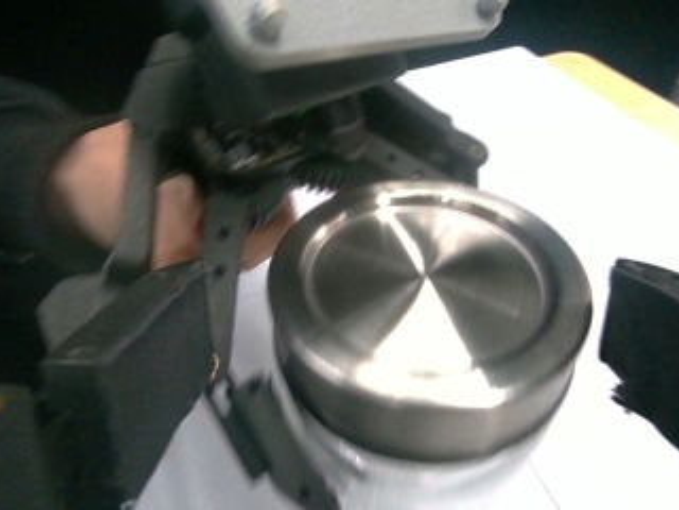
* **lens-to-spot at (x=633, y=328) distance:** 0.088 meters
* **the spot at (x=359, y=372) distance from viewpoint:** 0.073 meters
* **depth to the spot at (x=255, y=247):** 0.159 meters
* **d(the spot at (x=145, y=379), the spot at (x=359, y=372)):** 0.033 meters
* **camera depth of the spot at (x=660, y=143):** 0.426 meters
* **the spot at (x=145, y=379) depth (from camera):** 0.073 meters
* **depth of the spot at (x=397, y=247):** 0.094 meters
